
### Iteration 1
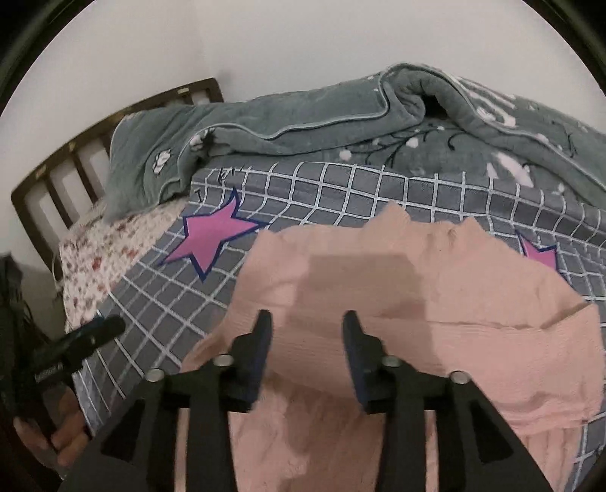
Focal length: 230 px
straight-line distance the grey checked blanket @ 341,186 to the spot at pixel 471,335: 25.9 centimetres.
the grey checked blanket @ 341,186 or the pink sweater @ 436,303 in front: The pink sweater.
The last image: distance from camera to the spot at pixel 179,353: 18.8 centimetres.
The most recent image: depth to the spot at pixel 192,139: 39.0 centimetres.

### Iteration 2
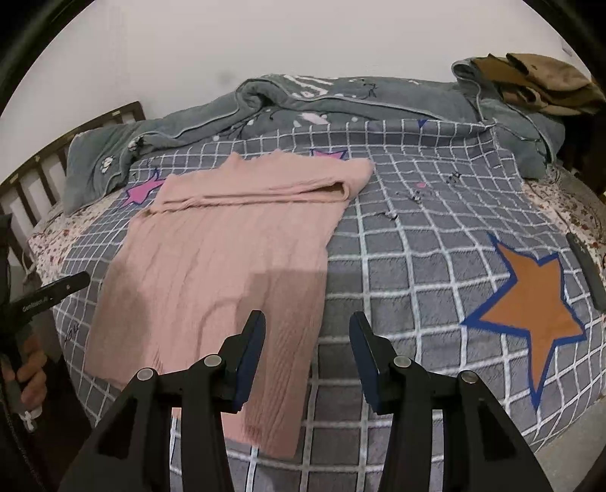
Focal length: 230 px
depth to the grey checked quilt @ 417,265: 19.8 centimetres.
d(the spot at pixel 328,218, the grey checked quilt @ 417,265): 11.5 centimetres.
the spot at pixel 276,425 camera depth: 13.4 centimetres.
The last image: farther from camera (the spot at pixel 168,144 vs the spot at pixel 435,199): The spot at pixel 168,144.
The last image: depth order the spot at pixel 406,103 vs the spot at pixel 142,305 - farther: The spot at pixel 406,103.
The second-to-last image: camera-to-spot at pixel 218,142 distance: 39.6 centimetres.
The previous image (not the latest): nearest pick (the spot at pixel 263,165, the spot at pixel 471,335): The spot at pixel 471,335.
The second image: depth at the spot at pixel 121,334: 19.4 centimetres.
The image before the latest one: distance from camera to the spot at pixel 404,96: 27.2 centimetres.
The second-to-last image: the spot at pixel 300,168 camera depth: 34.2 centimetres.
